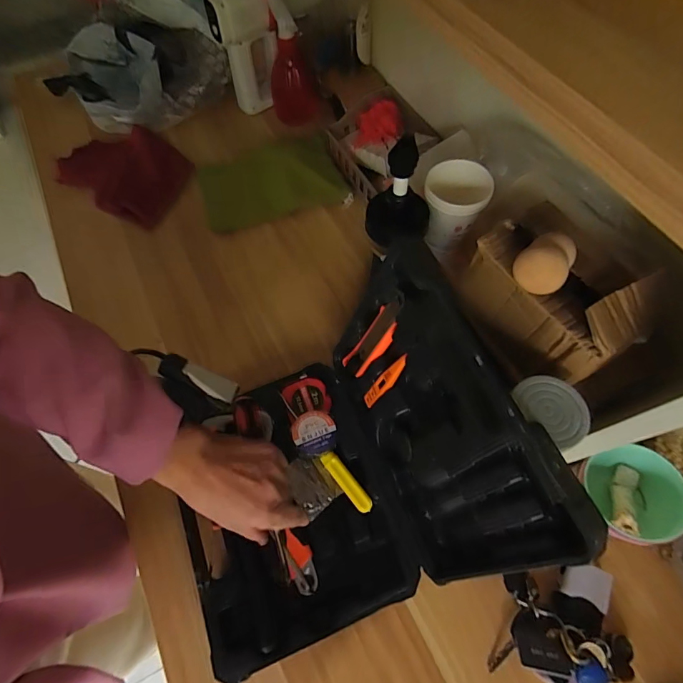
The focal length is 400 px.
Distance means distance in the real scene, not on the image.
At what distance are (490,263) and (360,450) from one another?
0.25 meters

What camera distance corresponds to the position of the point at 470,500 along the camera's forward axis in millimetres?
345

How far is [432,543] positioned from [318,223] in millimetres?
480

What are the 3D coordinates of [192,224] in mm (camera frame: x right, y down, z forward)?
(-239, -187, 649)

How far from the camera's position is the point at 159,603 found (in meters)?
0.45

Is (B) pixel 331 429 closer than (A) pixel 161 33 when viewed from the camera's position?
Yes

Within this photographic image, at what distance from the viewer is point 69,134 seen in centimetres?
70.1

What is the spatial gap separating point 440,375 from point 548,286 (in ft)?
0.36

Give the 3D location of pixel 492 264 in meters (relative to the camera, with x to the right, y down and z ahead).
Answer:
(0.133, -0.068, 0.351)

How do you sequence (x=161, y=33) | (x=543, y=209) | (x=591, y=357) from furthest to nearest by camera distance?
(x=161, y=33) → (x=543, y=209) → (x=591, y=357)

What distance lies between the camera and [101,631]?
0.57m

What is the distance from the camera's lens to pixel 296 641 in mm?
392

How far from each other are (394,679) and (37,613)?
0.34 m

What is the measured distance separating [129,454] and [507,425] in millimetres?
294

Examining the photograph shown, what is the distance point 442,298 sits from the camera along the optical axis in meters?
0.31

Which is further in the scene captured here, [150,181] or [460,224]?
[150,181]

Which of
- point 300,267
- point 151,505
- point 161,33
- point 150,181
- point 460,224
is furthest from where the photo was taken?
point 161,33

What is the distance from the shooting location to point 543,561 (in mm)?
272

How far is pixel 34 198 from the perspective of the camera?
187.7 centimetres

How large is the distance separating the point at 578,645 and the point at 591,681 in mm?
27

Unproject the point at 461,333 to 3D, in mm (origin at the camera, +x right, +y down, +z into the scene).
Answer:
(93, -6, 308)

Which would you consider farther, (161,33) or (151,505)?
(161,33)

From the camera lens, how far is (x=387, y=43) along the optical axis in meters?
0.60
